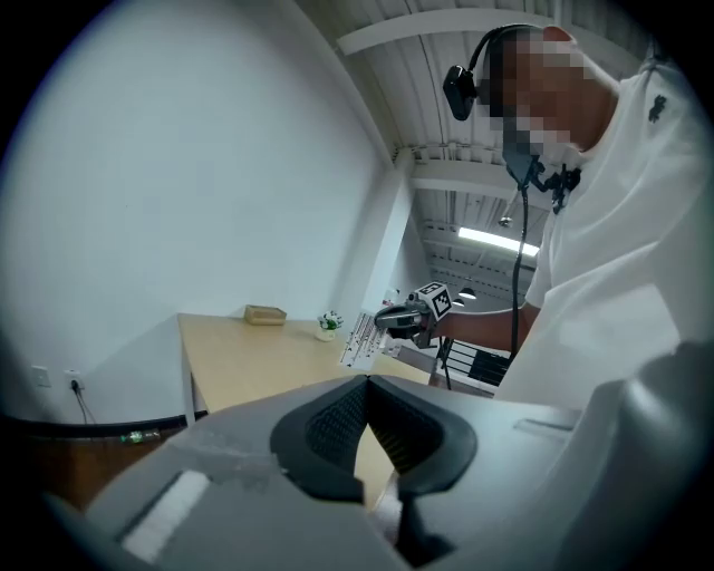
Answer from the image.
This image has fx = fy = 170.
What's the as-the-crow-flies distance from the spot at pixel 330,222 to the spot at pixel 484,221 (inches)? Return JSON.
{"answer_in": 106.9}
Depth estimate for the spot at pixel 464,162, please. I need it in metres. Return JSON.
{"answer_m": 1.576}
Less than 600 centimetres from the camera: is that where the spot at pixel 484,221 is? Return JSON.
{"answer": true}
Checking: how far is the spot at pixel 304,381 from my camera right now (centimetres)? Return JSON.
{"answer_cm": 52.4}
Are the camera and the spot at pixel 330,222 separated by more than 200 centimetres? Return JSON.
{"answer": false}
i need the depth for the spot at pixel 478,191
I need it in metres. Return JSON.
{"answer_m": 1.588}
